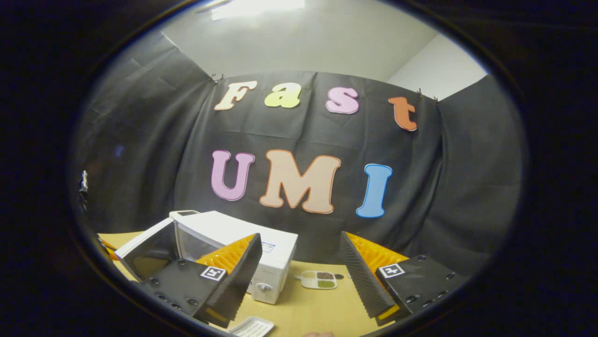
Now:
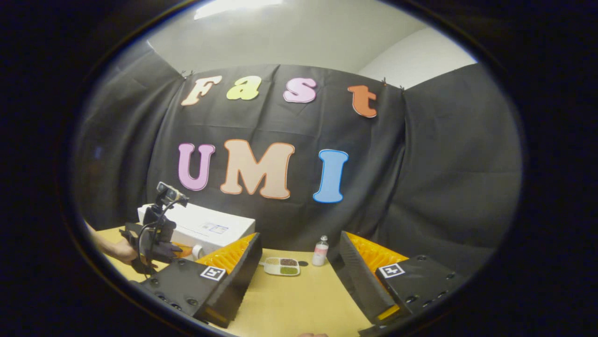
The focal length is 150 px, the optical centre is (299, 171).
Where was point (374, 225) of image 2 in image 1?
[408, 239]
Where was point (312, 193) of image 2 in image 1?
[355, 208]
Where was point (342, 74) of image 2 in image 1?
[380, 84]
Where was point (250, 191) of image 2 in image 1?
[292, 204]
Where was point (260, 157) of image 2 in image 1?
[305, 170]
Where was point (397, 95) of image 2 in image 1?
[432, 107]
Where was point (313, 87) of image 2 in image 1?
[355, 97]
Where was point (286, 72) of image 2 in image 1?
[325, 80]
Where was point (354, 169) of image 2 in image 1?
[397, 184]
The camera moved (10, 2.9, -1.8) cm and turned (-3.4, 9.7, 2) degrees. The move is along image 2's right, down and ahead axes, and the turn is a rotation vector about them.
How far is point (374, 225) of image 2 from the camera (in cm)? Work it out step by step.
Match in image 1: (408, 239)
Lens distortion: too large to triangulate
Depth by eye ≈ 77.3 cm
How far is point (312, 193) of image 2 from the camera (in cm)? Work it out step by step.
Match in image 1: (355, 208)
Lens distortion: too large to triangulate
Depth by eye ≈ 75.3 cm
